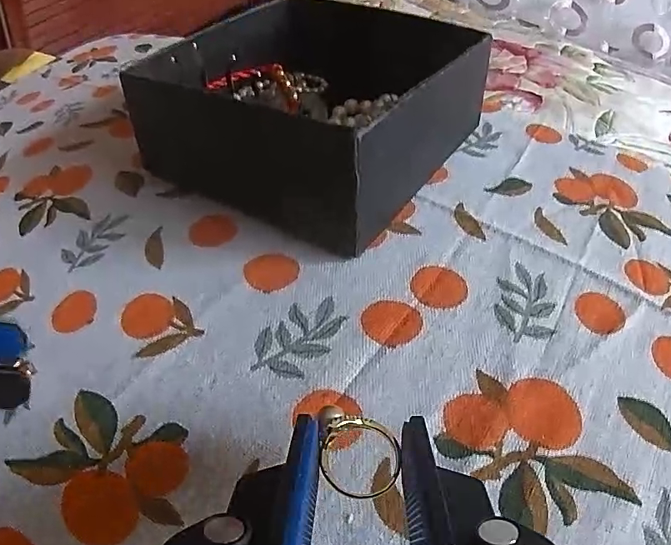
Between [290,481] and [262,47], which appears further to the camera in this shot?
[262,47]

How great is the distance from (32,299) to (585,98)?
101.5 cm

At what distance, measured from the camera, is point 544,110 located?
86.3cm

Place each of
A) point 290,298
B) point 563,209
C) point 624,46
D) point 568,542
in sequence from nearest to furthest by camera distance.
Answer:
point 568,542
point 290,298
point 563,209
point 624,46

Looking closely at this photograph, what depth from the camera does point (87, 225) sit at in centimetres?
21.9

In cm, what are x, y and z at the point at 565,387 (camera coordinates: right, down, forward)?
(7.5, 3.7, 15.3)

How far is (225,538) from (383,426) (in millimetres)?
82

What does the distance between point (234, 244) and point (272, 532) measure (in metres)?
0.142

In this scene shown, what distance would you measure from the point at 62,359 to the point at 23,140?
0.202 m

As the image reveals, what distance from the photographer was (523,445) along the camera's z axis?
14.0 centimetres

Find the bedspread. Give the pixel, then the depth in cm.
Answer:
(572, 328), 17.0 cm

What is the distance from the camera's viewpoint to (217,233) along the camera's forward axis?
0.210 m

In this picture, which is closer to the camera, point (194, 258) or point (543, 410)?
point (543, 410)

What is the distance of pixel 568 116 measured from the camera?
851mm

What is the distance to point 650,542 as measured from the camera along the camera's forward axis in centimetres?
11.4

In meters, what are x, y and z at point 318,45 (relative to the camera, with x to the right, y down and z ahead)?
(-0.011, -0.134, 0.282)

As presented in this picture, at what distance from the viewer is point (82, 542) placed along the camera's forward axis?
4.75 inches

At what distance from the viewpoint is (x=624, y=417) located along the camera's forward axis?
14.4cm
